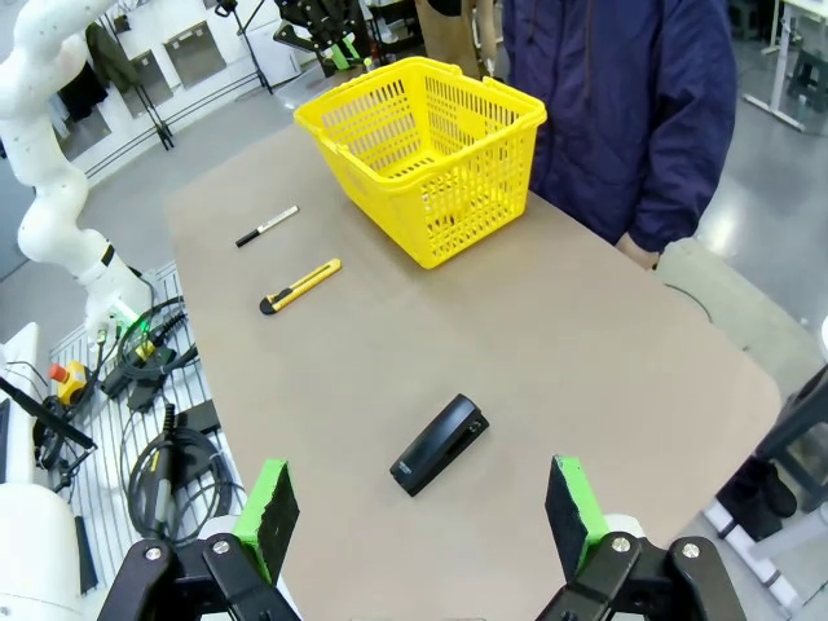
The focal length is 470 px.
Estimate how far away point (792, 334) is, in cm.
137.5
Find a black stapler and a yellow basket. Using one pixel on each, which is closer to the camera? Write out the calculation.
Black stapler: pixel (458, 426), depth ≈ 47.2 cm
Yellow basket: pixel (427, 145), depth ≈ 85.8 cm
Compare the depths: 47.2 < 85.8
Closer to the camera: black stapler
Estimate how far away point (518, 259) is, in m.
0.659
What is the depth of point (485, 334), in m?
0.591
